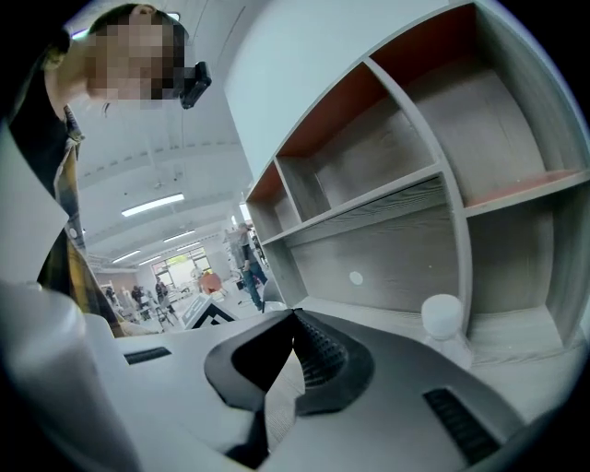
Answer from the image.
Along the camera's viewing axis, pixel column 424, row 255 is 25.2 cm out.
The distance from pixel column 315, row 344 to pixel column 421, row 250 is 33.5 cm.
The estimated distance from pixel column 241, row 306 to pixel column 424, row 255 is 309.4 cm.
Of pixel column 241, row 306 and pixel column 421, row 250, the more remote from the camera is pixel column 241, row 306.
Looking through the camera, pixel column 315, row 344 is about 7.5 cm away.
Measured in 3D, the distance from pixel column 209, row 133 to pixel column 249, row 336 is 247.9 cm.
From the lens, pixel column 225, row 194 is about 351.0 cm away.
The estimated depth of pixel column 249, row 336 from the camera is 6.4 cm.
